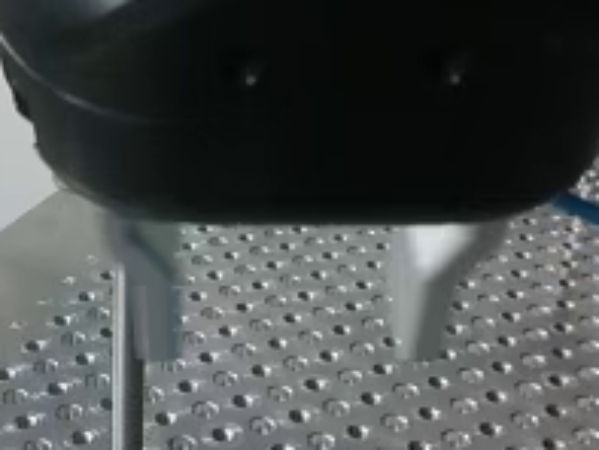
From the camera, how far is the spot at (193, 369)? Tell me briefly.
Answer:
32.6cm from the camera.
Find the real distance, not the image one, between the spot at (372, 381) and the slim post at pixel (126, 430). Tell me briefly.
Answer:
Looks like 12.2cm.
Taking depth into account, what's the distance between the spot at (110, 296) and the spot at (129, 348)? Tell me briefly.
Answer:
roughly 14.7cm
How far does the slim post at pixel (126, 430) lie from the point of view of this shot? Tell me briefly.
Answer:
Approximately 23.2cm.
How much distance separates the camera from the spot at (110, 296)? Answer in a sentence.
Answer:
It's 36.4cm away.
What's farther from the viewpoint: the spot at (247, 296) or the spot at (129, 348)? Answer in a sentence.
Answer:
The spot at (247, 296) sits farther back.
